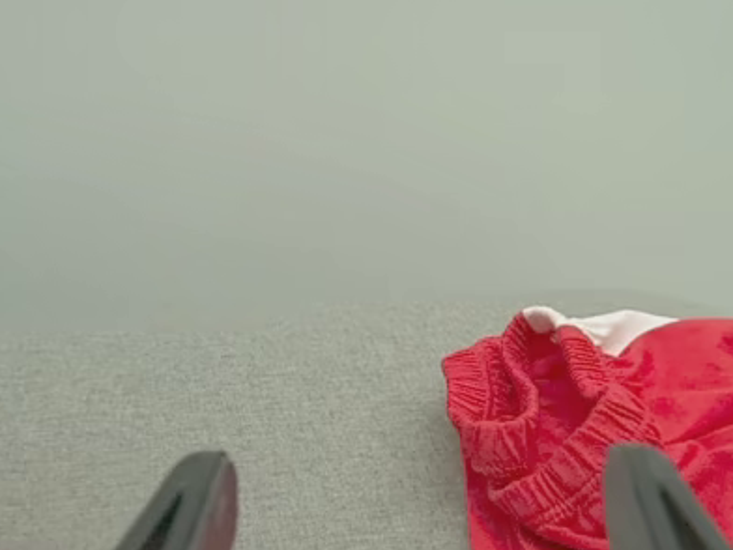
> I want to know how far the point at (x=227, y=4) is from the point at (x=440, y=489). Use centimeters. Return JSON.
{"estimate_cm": 46.0}
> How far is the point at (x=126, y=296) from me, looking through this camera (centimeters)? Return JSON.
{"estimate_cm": 74.3}
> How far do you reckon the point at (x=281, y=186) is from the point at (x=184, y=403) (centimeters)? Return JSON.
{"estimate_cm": 38.9}
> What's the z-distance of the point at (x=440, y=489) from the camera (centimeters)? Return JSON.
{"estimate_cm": 31.7}
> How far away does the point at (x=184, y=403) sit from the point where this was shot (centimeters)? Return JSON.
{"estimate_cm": 36.4}
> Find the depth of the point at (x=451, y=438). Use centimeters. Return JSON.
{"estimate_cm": 34.8}
